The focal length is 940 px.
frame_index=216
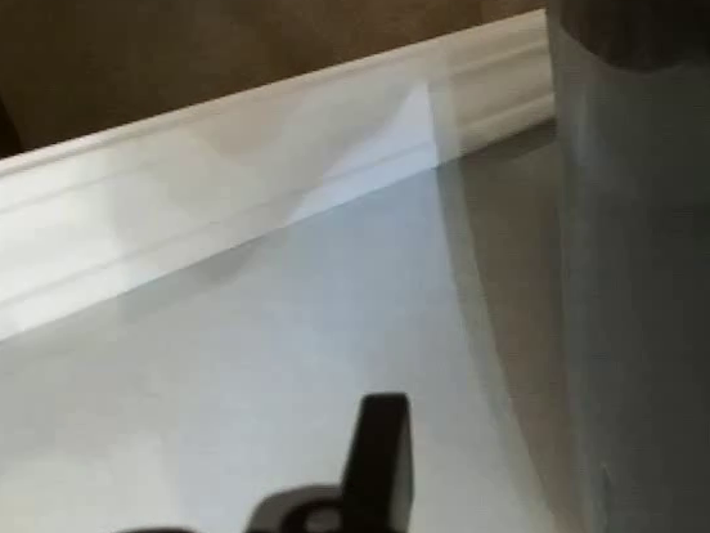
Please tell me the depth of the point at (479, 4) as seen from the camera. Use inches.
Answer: Seen from the camera, the point at (479, 4) lies at a depth of 44.5 inches.
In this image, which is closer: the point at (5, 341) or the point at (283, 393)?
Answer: Comparing how far the point at (5, 341) and the point at (283, 393) are from the camera, the nearer is the point at (5, 341).
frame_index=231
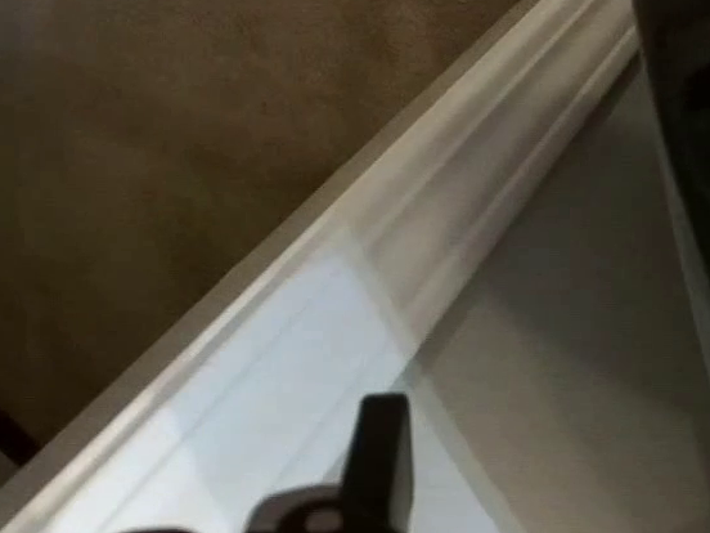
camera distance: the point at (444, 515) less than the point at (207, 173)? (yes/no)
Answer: yes
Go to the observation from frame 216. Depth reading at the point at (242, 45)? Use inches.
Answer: The point at (242, 45) is at a depth of 59.9 inches.
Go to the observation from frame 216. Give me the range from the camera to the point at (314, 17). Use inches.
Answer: The distance between the lens and the point at (314, 17) is 53.9 inches.
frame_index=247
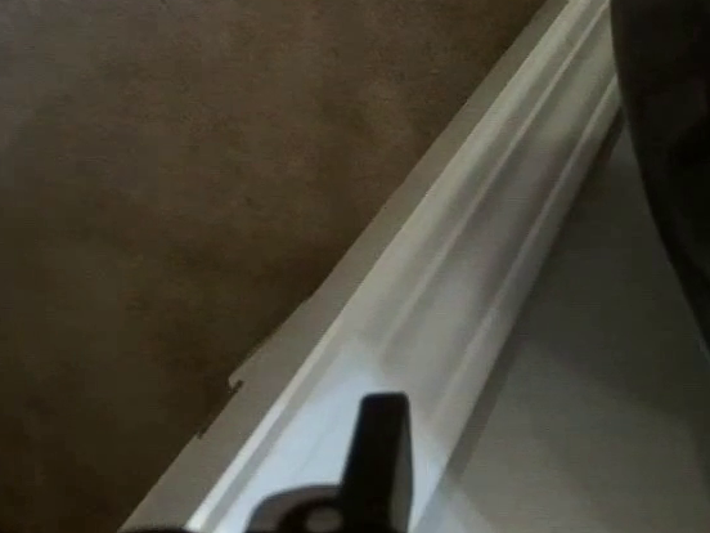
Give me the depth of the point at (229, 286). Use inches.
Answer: Relative to the camera, the point at (229, 286) sits at a depth of 55.6 inches.
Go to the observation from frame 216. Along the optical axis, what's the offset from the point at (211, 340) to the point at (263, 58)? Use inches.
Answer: Seen from the camera, the point at (263, 58) lies further off than the point at (211, 340) by about 42.5 inches.
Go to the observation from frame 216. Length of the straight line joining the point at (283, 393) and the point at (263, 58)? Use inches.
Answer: The point at (283, 393) and the point at (263, 58) sit about 44.3 inches from each other.
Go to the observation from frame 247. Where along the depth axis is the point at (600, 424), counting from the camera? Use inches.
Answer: The distance from the camera to the point at (600, 424) is 16.2 inches.
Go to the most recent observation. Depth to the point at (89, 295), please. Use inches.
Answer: The range from the camera to the point at (89, 295) is 61.3 inches.
